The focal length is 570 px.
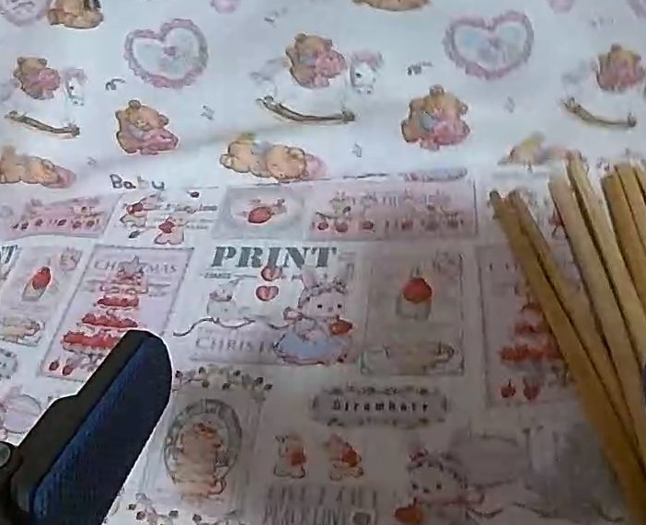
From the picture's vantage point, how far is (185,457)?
0.595ft

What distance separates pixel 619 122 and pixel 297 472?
203 millimetres

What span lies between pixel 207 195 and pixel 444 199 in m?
0.112

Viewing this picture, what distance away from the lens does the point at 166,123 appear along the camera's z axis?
24.4 centimetres

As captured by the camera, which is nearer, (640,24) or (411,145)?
(640,24)

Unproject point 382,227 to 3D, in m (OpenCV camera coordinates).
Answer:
(0.025, -0.015, 0.239)

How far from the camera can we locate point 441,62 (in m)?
0.216

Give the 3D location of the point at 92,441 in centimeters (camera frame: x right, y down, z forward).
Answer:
(-3.8, 3.0, 8.4)

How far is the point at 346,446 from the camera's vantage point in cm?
17.6

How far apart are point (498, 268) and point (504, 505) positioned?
3.77 inches

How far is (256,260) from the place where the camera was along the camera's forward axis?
0.238 metres

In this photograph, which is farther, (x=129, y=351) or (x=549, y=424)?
(x=549, y=424)

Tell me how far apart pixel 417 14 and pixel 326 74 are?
4.6cm

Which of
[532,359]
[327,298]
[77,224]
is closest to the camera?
[532,359]

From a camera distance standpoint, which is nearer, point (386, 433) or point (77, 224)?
point (386, 433)

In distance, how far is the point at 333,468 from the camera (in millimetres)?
171

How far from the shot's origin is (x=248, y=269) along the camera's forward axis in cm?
23.5

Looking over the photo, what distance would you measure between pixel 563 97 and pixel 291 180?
0.132 metres

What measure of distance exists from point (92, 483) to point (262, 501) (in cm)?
9.5

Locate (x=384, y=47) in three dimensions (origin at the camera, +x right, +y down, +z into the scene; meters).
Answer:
(0.023, -0.085, 0.212)

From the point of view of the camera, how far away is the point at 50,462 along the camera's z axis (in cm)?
7.5

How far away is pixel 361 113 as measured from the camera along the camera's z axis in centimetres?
23.7

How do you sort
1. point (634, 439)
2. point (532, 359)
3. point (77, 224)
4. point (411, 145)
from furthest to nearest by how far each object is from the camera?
point (77, 224) → point (411, 145) → point (532, 359) → point (634, 439)
